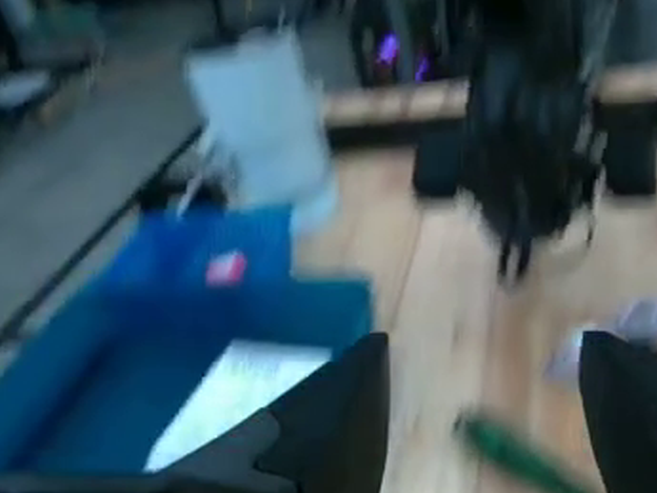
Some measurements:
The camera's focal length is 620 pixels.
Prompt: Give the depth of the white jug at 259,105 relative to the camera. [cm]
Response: Roughly 58.5 centimeters from the viewpoint.

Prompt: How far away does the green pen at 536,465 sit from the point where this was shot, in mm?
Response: Maybe 349 millimeters.

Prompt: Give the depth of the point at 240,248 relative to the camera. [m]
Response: 0.615 meters, roughly.

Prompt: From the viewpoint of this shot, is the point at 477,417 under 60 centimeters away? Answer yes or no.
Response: yes

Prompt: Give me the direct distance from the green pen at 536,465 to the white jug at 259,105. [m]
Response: Roughly 0.395 meters.

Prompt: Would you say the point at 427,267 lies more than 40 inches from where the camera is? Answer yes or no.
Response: no

